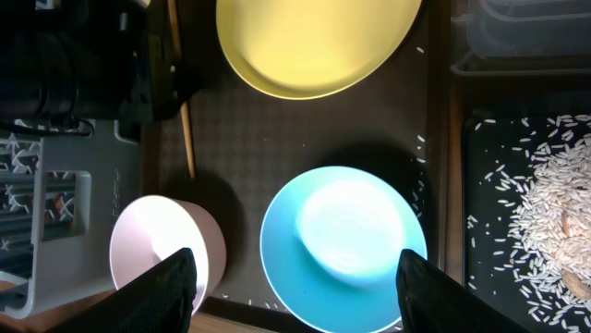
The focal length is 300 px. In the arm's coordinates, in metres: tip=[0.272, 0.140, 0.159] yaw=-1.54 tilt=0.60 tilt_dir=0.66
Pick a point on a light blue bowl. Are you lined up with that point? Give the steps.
Light blue bowl: pixel (339, 306)
Spot straight below the gripper: (366, 216)
Gap right in the picture ≈ -0.020 m
Gap up in the picture ≈ -0.071 m
Picture right, in the arm's axes = (cos(yaw), sin(yaw)) = (cos(-1.54), sin(-1.54)) = (0.031, -1.000)
Picture up, in the arm's axes = (-sin(yaw), cos(yaw)) = (1.000, 0.031)
Move = gap right · picture right + gap up · picture up = -0.020 · (0.031, -1.000) + (-0.071) · (1.000, 0.031) = (-0.072, 0.018) m
Goal = tip + move = (0.272, 0.140) + (-0.072, 0.018) = (0.200, 0.158) m
Length of the move = √((-0.072)² + 0.018²) = 0.074 m
Lined up (within 0.02 m)? 0.074 ≥ 0.02, so no
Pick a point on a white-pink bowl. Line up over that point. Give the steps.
White-pink bowl: pixel (164, 225)
Spot straight below the gripper: (366, 216)
Gap right in the picture ≈ -0.206 m
Gap up in the picture ≈ -0.020 m
Picture right, in the arm's axes = (cos(yaw), sin(yaw)) = (cos(-1.54), sin(-1.54)) = (0.031, -1.000)
Picture up, in the arm's axes = (-sin(yaw), cos(yaw)) = (1.000, 0.031)
Move = gap right · picture right + gap up · picture up = -0.206 · (0.031, -1.000) + (-0.020) · (1.000, 0.031) = (-0.026, 0.205) m
Goal = tip + move = (0.272, 0.140) + (-0.026, 0.205) = (0.246, 0.345) m
Length of the move = √((-0.026)² + 0.205²) = 0.207 m
Lined up to begin with (within 0.02 m)? 0.207 ≥ 0.02, so no
